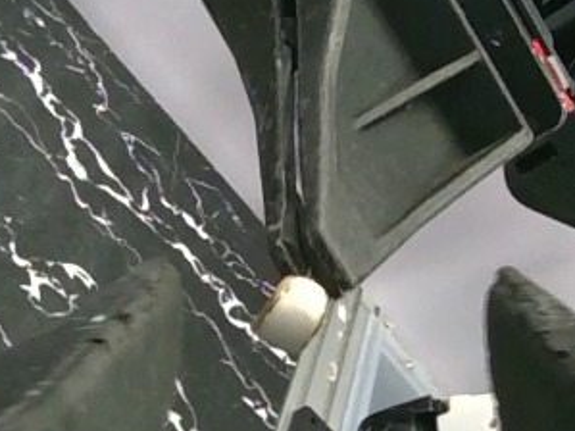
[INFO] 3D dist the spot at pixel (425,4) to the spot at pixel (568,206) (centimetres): 14
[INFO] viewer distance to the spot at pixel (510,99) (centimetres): 19
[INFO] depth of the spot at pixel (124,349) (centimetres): 12
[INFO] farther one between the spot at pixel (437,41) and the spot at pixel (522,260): spot at pixel (522,260)
